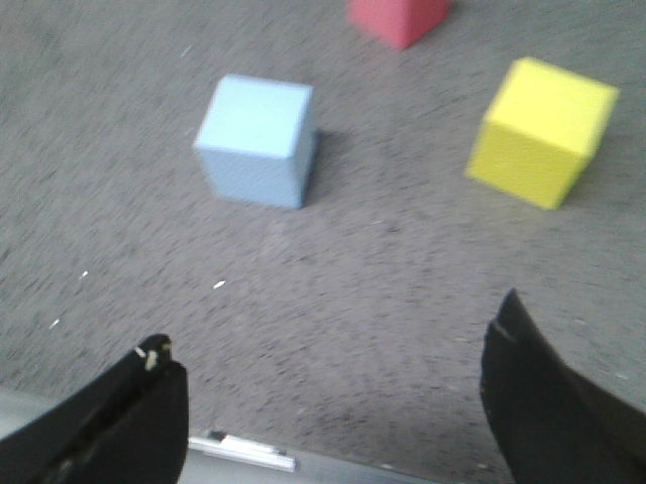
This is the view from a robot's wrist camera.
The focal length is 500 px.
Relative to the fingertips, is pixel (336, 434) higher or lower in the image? Pixel (336, 434) is lower in the image.
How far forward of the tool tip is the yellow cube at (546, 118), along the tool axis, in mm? Along the tool axis, the yellow cube at (546, 118) sits beyond the tool tip by 206 mm.
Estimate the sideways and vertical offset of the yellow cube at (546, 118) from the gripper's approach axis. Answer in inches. In gripper coordinates, pointing the fingers straight at the yellow cube at (546, 118) calls for a shift of 5.1 in right and 1.1 in up.
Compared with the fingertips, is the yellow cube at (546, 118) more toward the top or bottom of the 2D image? The yellow cube at (546, 118) is closer to the top edge than the fingertips.
